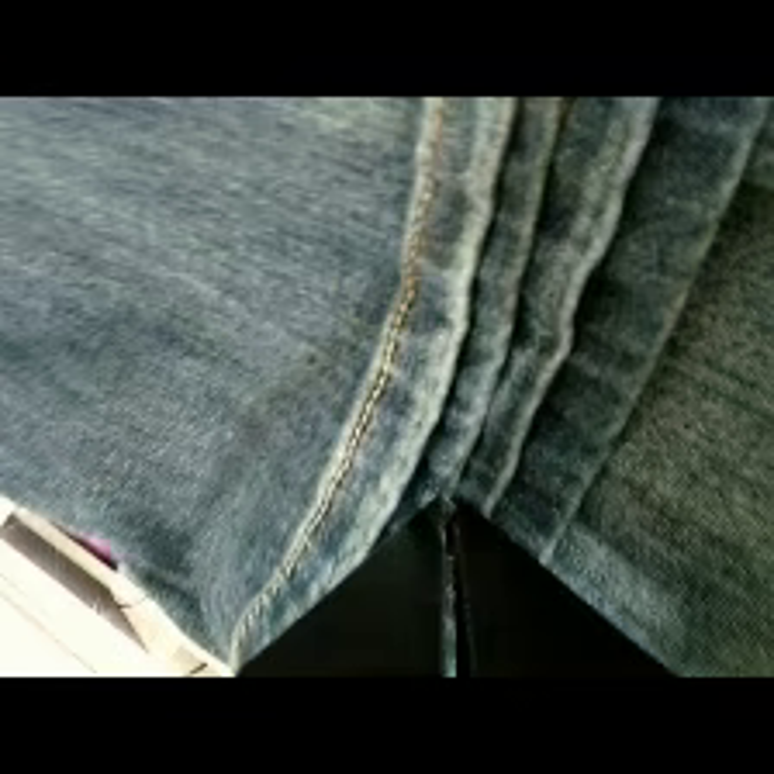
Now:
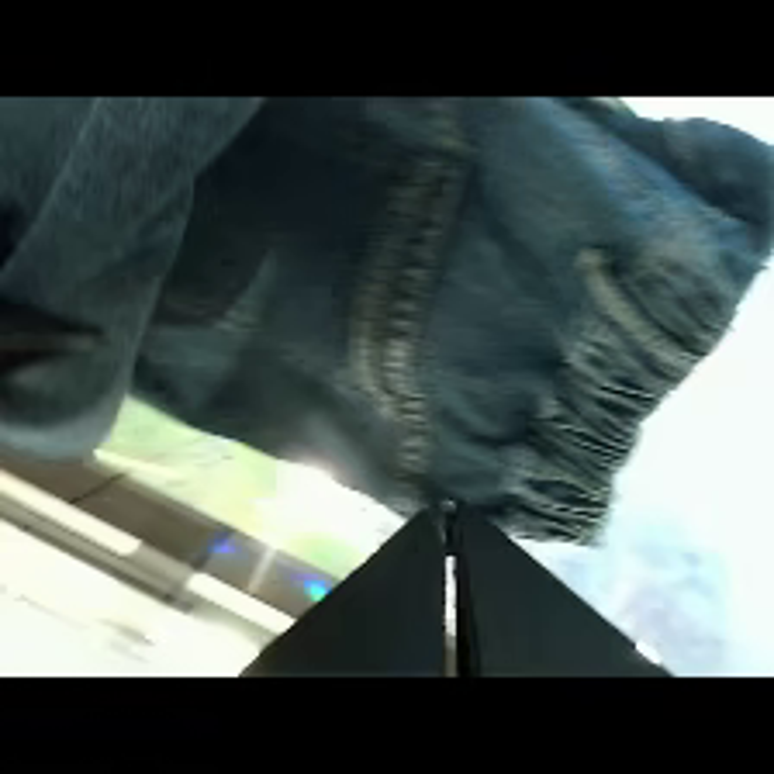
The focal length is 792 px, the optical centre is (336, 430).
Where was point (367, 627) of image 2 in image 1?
on the gripper
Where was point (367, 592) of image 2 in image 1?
on the gripper
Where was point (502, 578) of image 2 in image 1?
on the gripper
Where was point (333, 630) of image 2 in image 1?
on the gripper
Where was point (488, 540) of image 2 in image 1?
on the gripper
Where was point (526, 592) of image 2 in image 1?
on the gripper
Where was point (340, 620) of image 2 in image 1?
on the gripper
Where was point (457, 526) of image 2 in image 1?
on the gripper
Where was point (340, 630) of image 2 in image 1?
on the gripper
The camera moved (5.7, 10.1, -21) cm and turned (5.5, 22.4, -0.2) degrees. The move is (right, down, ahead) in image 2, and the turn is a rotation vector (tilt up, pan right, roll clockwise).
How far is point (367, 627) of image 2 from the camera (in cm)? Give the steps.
Match in image 1: it moves with the camera, so can't triangulate
Depth by eye: about 10.8 cm
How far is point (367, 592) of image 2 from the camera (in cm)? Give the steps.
Match in image 1: it moves with the camera, so can't triangulate
Depth by eye: about 12.0 cm
